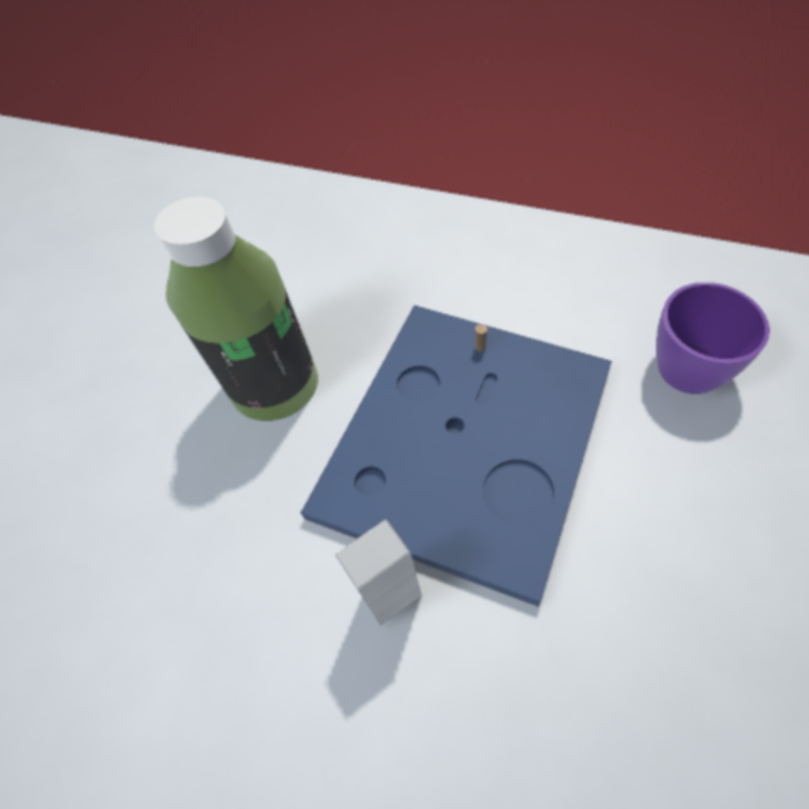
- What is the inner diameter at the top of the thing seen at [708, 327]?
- About 5cm
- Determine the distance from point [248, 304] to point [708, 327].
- About 27cm
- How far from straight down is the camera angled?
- About 32°
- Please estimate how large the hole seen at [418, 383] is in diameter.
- About 3cm
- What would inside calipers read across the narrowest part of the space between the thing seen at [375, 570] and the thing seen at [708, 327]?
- About 18cm
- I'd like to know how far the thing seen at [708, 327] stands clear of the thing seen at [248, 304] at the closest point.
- About 20cm
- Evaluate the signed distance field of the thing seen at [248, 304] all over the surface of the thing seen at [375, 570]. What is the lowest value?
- About 12cm
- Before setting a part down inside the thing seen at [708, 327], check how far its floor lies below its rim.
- About 4cm
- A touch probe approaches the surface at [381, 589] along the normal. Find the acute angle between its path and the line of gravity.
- About 90°
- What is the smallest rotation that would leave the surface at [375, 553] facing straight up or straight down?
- About 0°
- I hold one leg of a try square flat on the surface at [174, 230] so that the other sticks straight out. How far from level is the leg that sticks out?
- About 90°
